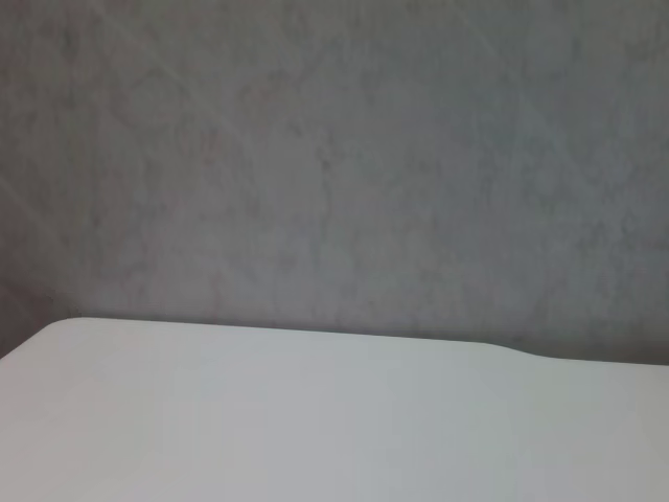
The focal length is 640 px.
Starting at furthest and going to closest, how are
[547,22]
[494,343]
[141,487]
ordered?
[494,343]
[547,22]
[141,487]

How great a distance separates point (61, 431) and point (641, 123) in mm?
466

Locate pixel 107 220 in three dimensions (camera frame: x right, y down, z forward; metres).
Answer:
(-0.184, -0.028, 0.536)

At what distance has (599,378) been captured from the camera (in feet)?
1.62

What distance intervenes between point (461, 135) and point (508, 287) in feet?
0.45

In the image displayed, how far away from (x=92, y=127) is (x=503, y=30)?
32.8cm

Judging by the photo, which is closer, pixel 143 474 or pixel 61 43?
pixel 143 474

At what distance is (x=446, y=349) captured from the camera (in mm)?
532

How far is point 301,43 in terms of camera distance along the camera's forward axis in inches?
19.25

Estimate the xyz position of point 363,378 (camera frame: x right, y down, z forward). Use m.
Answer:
(0.026, 0.092, 0.472)

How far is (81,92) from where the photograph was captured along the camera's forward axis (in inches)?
19.91

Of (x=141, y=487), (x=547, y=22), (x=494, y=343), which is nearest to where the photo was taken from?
(x=141, y=487)

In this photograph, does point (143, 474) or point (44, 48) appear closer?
point (143, 474)

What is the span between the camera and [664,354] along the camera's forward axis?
21.91 inches

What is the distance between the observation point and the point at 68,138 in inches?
20.35

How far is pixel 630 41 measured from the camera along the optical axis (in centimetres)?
48.0

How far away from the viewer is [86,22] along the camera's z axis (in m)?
0.49

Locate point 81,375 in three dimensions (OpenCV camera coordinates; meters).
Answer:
(-0.174, 0.087, 0.454)

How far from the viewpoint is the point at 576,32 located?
1.574 feet

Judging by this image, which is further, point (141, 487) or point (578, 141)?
point (578, 141)

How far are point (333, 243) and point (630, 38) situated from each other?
0.898ft

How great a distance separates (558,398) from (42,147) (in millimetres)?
442

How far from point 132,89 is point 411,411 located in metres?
0.32
